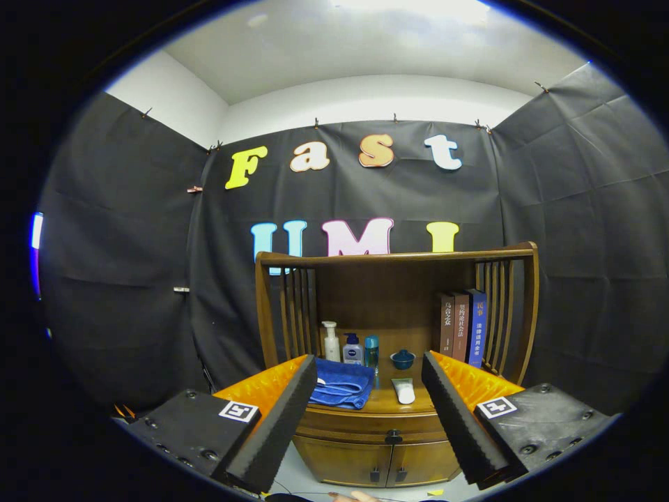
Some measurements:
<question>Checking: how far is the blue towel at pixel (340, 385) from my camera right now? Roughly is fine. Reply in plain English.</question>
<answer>The camera depth at the blue towel at pixel (340, 385) is 44 cm.</answer>
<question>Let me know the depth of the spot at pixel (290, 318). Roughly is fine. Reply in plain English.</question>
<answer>Along the camera's viewing axis, the spot at pixel (290, 318) is 60 cm out.</answer>
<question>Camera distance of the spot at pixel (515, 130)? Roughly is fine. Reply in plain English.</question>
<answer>From the lens, the spot at pixel (515, 130) is about 83 cm away.</answer>
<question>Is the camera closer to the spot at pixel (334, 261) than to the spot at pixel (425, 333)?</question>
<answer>Yep.</answer>
